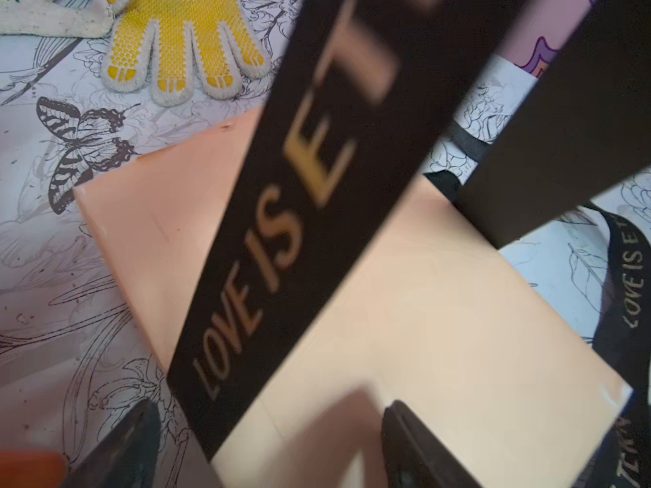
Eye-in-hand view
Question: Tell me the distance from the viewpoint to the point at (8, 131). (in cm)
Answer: Approx. 16.9cm.

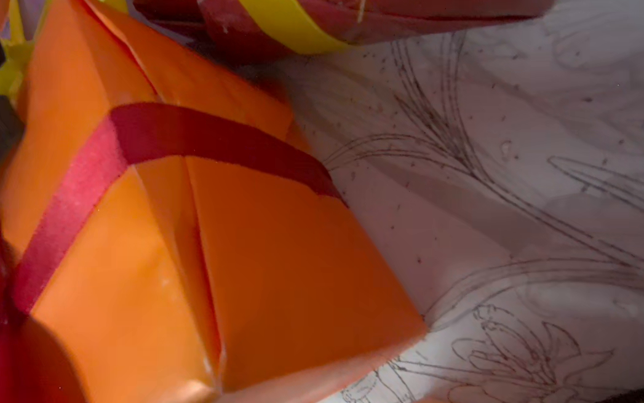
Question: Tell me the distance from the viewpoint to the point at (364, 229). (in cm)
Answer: Approx. 18.5cm.

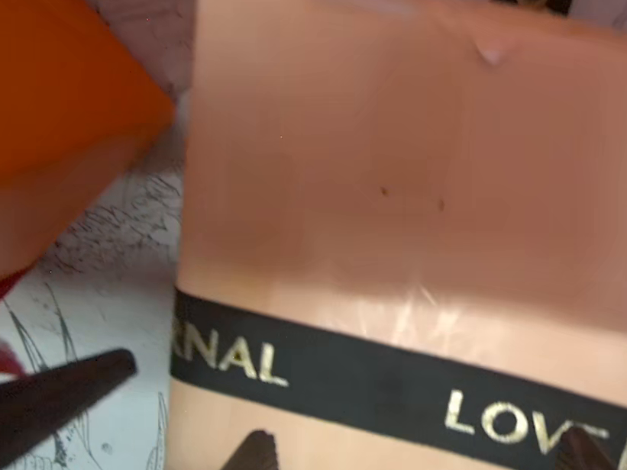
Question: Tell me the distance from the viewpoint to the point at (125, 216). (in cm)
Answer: Approx. 21.7cm.

